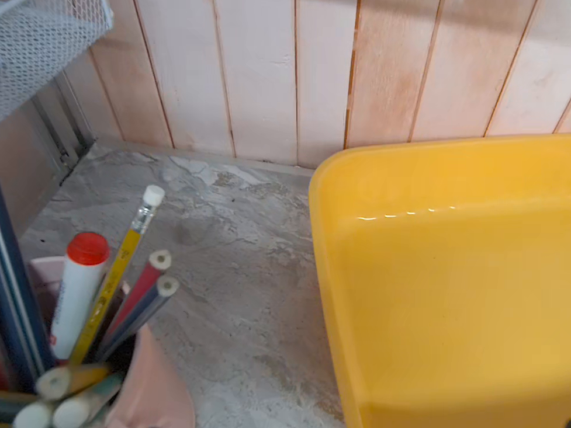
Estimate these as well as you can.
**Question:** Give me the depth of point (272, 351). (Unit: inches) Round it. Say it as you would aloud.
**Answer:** Eleven inches

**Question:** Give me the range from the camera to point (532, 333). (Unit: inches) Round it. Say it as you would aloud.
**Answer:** Eleven inches

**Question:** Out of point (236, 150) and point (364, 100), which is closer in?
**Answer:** Point (364, 100)

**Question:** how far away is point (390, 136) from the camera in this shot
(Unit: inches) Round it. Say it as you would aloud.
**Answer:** Fifteen inches

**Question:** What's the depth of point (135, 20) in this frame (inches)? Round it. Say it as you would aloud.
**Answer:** Fifteen inches

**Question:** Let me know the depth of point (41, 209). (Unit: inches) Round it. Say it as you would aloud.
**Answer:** Fifteen inches

